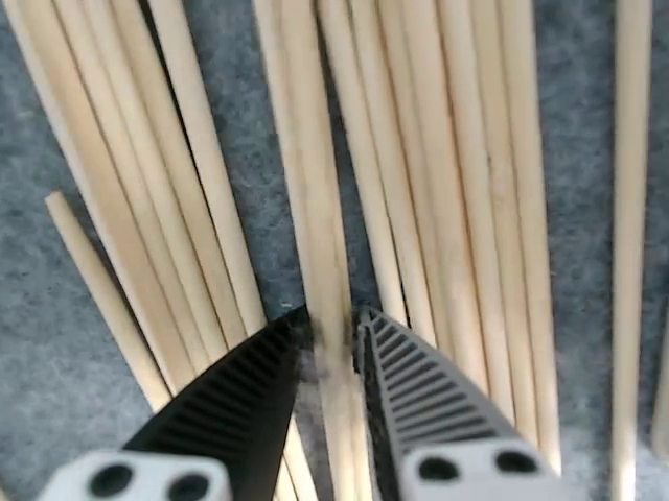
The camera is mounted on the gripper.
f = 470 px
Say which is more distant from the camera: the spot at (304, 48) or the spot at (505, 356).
spot at (505, 356)
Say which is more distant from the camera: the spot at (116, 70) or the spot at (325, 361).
spot at (325, 361)
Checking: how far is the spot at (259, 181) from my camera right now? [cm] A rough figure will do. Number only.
10
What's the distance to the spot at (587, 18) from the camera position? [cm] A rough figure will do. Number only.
9
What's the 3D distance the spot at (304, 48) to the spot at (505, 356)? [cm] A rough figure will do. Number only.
9
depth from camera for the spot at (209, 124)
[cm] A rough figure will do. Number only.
10
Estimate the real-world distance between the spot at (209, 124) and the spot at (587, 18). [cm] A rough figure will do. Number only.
7
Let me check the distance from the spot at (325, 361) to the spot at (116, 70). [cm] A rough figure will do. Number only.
8
